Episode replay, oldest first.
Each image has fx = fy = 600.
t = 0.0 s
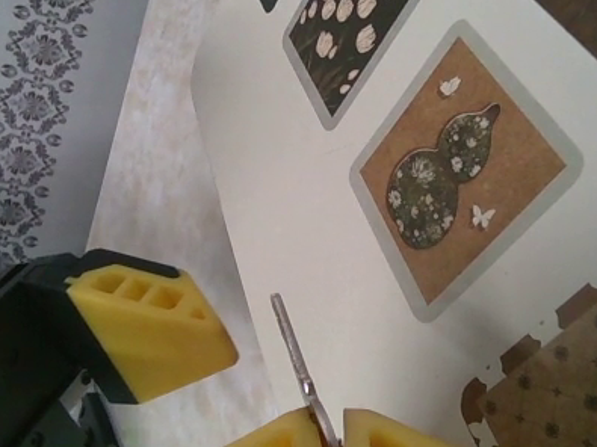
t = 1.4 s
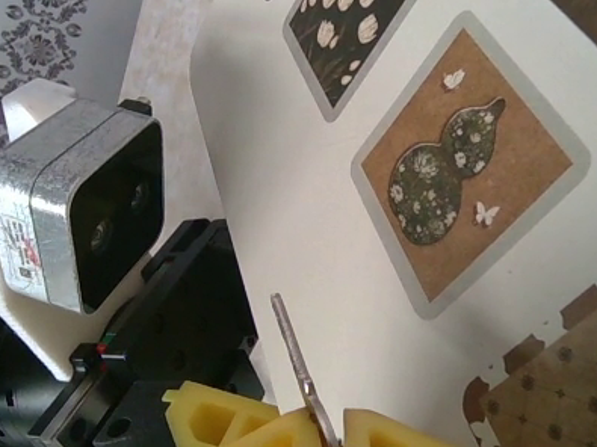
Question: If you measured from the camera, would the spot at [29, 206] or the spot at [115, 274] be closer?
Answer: the spot at [29, 206]

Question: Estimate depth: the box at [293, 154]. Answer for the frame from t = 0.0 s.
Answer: 145 millimetres

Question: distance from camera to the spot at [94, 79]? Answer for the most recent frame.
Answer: 647 millimetres

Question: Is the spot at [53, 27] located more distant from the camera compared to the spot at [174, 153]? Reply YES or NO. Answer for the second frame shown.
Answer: YES

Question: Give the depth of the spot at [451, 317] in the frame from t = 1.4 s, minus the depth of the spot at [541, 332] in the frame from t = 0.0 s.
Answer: 21 millimetres

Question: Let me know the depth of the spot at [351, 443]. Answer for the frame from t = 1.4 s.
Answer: 79 millimetres

